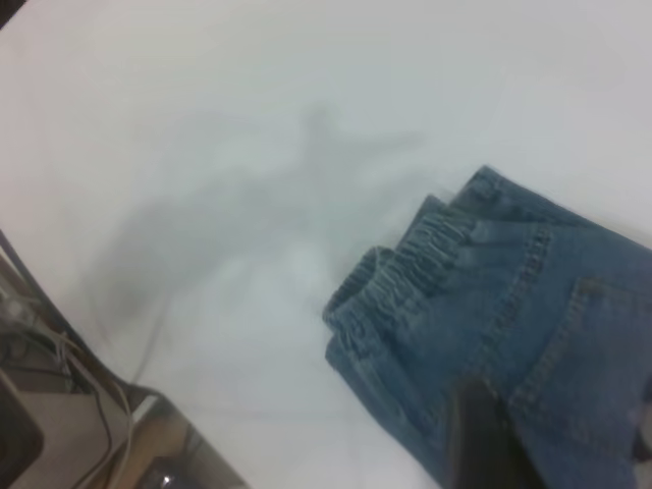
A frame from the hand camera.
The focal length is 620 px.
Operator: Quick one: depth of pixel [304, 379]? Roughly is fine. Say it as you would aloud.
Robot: fifty-five centimetres
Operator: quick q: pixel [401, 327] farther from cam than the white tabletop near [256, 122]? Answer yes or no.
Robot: no
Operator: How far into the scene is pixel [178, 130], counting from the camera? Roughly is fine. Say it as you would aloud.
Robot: sixty-four centimetres
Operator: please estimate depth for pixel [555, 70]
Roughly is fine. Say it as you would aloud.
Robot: fifty-five centimetres
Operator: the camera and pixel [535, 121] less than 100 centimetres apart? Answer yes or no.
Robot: yes
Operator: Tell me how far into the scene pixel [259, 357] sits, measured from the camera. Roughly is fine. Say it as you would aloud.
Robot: fifty-seven centimetres
